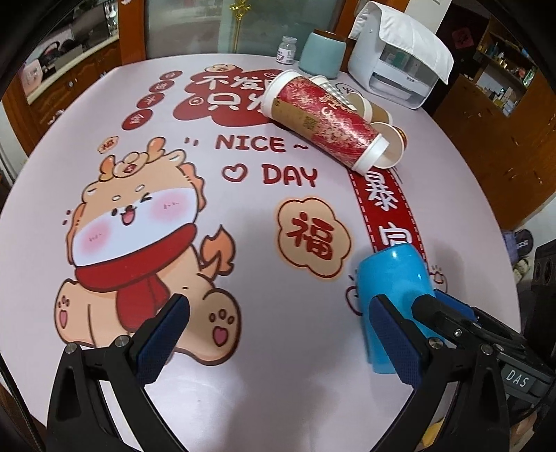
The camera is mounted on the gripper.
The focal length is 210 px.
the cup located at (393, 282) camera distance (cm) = 15
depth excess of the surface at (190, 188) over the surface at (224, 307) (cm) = 5
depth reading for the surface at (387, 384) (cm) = 16
